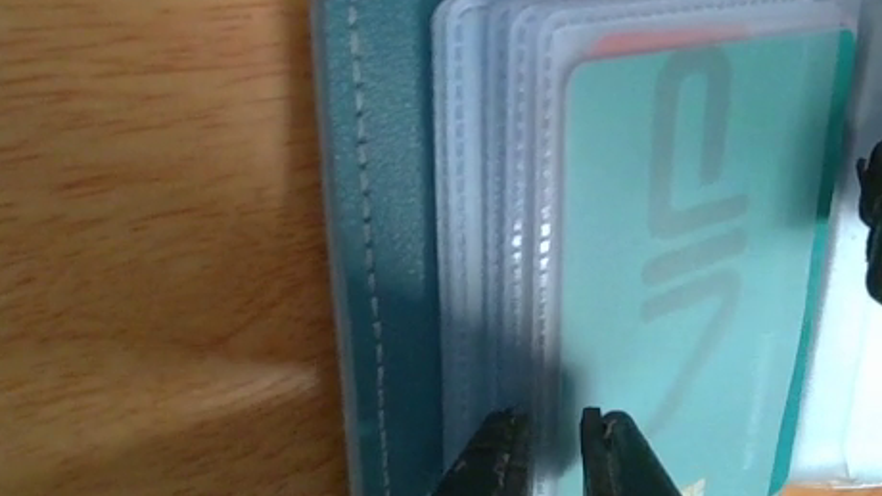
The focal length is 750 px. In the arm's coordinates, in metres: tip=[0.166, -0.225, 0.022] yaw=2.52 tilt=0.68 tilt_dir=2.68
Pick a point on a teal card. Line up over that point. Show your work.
Teal card: pixel (714, 251)
Where the gripper would land: (552, 448)
Gap right in the picture ≈ 0.028 m
Gap up in the picture ≈ 0.020 m
Picture right, in the arm's axes = (cos(yaw), sin(yaw)) = (cos(2.52), sin(2.52)) = (-0.813, 0.582)
Picture up, in the arm's axes = (-sin(yaw), cos(yaw)) = (-0.582, -0.813)
Move = gap right * picture right + gap up * picture up = 0.028 * (-0.813, 0.582) + 0.020 * (-0.582, -0.813) = (-0.034, 0.000) m
New position = tip + move = (0.166, -0.225) + (-0.034, 0.000) = (0.132, -0.225) m
Length of the move = sqrt((-0.034)^2 + 0.000^2) = 0.034 m
Lined up to begin with (within 0.02 m)? 0.034 >= 0.02, so no
